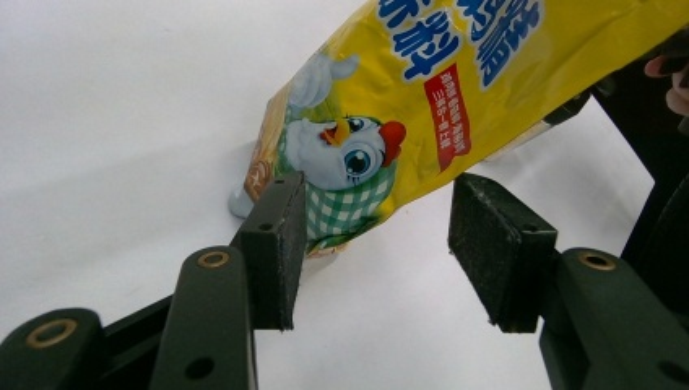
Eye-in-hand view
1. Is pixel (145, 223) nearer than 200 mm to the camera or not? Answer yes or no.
Yes
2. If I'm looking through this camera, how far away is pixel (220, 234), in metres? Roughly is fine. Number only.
0.18
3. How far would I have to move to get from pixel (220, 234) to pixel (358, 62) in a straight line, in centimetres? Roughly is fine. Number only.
11
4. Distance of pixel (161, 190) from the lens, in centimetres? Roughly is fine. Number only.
17
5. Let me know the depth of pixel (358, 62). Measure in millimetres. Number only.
137
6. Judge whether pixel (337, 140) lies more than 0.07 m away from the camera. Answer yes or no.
Yes
